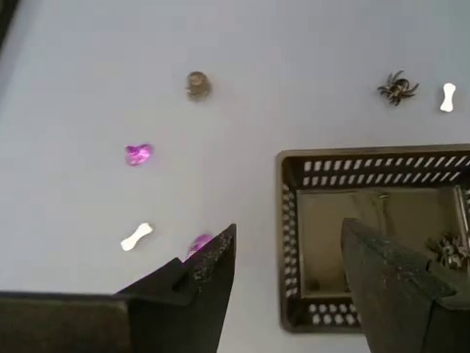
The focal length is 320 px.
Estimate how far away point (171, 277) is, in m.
0.065
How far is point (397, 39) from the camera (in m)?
0.289
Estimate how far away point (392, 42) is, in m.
0.289
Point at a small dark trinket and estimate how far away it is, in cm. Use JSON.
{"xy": [399, 91], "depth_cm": 27.1}
